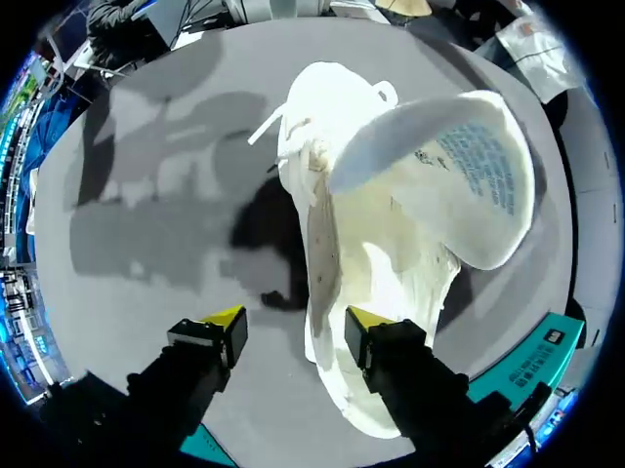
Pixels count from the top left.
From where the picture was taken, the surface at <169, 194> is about 18.1 cm away.
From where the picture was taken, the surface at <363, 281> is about 17.7 cm away.
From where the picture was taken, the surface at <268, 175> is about 18.3 cm away.
